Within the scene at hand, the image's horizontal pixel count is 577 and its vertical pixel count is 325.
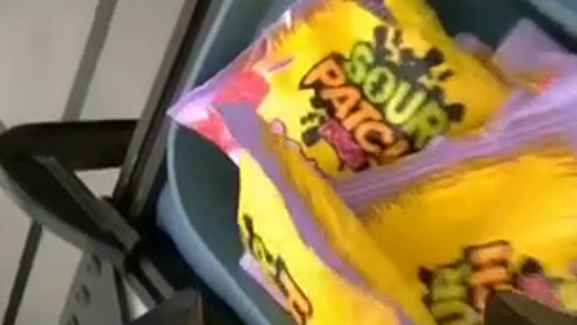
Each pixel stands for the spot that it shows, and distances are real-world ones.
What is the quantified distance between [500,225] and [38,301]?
2.137 metres

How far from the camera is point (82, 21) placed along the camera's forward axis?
1727mm

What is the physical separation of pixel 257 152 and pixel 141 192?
0.419 feet

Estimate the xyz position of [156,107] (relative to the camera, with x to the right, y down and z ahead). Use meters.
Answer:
(-0.054, -0.022, 0.256)

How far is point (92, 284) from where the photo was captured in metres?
0.279

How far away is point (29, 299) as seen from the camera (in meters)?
2.062

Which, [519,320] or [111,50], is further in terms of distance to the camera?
[111,50]

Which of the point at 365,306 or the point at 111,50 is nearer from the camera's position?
the point at 365,306

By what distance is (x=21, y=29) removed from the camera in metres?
1.915

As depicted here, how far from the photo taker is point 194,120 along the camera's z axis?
6.73 inches

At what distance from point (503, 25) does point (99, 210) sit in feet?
0.576

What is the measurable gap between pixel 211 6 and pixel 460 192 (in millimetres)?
138

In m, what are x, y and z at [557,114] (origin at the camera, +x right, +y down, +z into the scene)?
(0.052, -0.009, 0.119)

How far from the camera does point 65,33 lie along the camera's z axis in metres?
1.776

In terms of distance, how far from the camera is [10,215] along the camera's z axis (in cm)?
207.5

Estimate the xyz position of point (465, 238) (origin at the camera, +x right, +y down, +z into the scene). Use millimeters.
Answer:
(37, 16, 128)

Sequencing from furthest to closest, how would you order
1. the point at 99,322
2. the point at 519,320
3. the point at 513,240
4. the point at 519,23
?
the point at 99,322 → the point at 519,23 → the point at 513,240 → the point at 519,320

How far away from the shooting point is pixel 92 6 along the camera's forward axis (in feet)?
5.544

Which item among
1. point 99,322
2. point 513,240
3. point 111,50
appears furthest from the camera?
point 111,50

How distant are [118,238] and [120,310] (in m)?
0.034

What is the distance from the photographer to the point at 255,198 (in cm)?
14.7

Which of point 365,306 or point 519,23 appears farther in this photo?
point 519,23

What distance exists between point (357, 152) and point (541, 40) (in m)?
0.063
